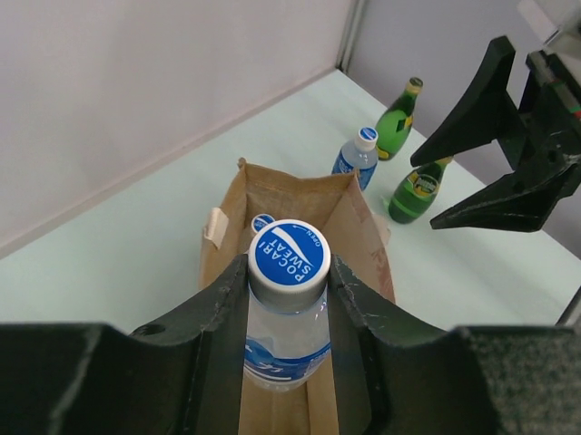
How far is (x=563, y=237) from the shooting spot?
0.73 meters

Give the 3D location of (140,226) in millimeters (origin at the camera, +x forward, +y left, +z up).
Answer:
(631, 274, -10)

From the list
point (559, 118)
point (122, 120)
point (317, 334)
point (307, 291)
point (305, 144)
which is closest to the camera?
point (307, 291)

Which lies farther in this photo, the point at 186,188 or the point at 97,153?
the point at 186,188

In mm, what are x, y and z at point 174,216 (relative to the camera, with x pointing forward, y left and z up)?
(648, 217, 8)

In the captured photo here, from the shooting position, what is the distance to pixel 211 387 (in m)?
0.07

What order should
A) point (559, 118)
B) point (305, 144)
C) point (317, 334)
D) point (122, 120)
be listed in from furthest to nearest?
point (305, 144), point (122, 120), point (559, 118), point (317, 334)

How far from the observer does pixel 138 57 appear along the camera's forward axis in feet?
1.71

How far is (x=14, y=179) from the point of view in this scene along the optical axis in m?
0.52

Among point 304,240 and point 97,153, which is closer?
point 304,240

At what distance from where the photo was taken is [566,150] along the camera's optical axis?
0.21 meters

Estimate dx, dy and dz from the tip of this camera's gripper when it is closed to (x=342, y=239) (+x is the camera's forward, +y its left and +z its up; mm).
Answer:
(318, -67, -8)

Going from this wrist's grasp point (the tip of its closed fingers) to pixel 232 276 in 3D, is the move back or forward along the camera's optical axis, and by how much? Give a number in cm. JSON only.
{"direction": "back", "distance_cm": 3.3}

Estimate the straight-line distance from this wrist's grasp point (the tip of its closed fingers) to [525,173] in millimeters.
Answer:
186

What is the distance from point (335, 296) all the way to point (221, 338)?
1.69 inches

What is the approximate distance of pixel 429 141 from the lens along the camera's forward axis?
323mm

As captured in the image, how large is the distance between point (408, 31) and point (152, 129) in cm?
56.4

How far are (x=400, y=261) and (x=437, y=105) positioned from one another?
38.7 cm

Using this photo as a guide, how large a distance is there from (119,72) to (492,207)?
20.47 inches

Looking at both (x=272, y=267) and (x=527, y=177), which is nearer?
(x=272, y=267)

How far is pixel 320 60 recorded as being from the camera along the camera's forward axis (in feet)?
2.83

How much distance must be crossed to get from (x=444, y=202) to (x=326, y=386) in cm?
45.5

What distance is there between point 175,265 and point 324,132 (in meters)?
0.42

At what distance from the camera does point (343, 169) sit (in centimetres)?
55.6

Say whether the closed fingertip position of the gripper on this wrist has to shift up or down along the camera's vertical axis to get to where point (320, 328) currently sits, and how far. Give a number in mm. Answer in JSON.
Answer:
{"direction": "down", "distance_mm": 32}

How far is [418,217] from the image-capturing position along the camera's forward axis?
673 mm

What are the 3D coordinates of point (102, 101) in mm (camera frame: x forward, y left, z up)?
(528, 287, 179)
